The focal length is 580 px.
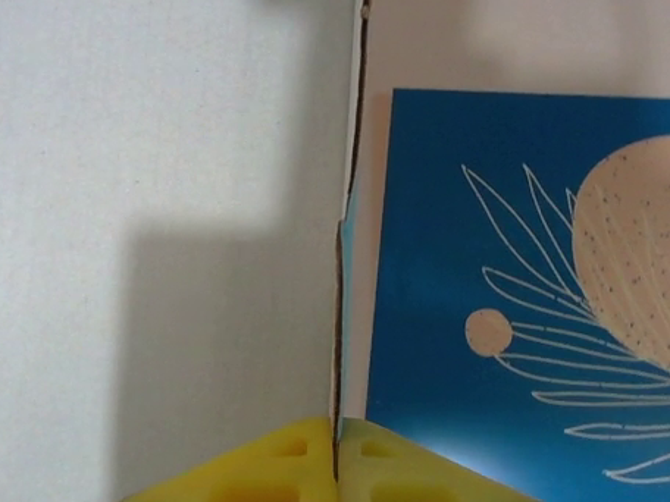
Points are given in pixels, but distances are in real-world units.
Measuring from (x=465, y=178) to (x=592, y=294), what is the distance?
13.0 cm

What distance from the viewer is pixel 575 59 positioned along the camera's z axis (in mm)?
450

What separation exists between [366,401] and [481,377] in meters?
0.089

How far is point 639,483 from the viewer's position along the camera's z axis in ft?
1.381

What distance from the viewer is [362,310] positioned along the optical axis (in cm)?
45.8

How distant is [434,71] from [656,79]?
0.168 meters

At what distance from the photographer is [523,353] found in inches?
17.28

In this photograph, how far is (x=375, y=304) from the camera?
457mm

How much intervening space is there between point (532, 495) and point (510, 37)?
0.353m

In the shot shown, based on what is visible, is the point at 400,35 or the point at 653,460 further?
the point at 400,35

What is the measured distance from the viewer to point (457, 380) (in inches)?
17.46

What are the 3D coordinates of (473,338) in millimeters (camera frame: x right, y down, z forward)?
(106, 67, 445)

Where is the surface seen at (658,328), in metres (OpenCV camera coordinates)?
(0.239, 0.057, 0.427)

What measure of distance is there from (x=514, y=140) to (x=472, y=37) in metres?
0.091

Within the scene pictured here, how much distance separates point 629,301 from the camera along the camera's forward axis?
431 mm

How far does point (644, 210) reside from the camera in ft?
1.426

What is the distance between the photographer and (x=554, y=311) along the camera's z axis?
1.438 feet

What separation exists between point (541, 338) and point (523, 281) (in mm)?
45

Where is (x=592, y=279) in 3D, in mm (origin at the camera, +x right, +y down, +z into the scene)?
(194, 22, 436)
